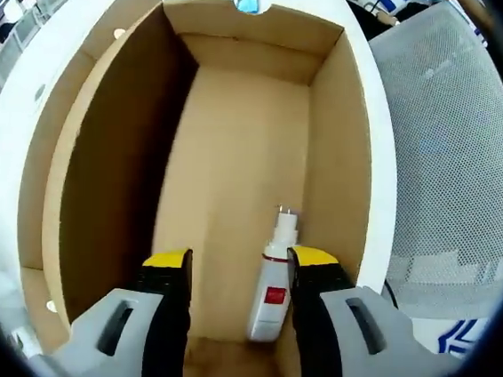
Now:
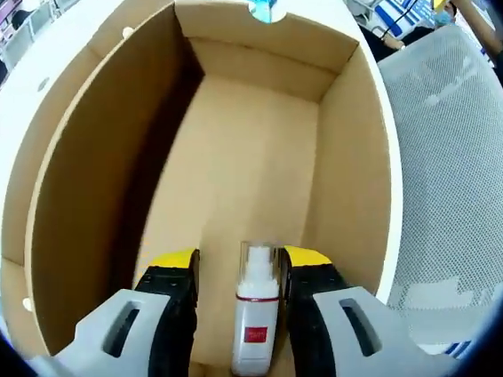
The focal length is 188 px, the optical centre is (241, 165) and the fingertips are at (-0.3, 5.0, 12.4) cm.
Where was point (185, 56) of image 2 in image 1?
[178, 51]
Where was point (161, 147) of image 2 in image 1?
[164, 140]
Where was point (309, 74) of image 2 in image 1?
[298, 59]
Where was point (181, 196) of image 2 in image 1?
[188, 186]
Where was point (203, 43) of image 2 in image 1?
[194, 37]
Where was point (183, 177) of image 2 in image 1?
[188, 167]
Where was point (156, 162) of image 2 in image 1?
[161, 155]
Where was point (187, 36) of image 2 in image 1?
[178, 33]
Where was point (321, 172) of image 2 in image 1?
[314, 153]
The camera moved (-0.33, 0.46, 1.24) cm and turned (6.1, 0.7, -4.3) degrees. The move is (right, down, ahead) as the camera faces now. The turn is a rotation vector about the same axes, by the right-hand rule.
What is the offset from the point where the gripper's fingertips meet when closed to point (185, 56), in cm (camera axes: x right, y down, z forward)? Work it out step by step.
In image 1: (178, 51)
Lens distortion: too large to triangulate
Depth ≈ 15.5 cm
Right of the camera ≈ -5.5 cm
Down from the camera ≈ -10.6 cm
From the fingertips = (right, down, depth) - fingertips = (-5.5, -10.6, 15.5) - (-0.3, 5.0, 12.4) = (-5.2, -15.6, 3.1) cm
Is that point where the fingertips would close? no
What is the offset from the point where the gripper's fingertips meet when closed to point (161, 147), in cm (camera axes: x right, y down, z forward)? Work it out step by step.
In image 1: (164, 140)
Lens distortion: small
Corrected for the turn = (164, 140) rotated by (-6.1, -0.7, 4.3) degrees = (163, 154)
Parallax in y = 154 - 147 = 7 px, too small to triangulate
Depth ≈ 15.1 cm
Right of the camera ≈ -6.9 cm
Down from the camera ≈ -1.6 cm
From the fingertips = (right, down, depth) - fingertips = (-6.9, -1.6, 15.1) - (-0.3, 5.0, 12.4) = (-6.6, -6.6, 2.7) cm
Is that point where the fingertips would close? no
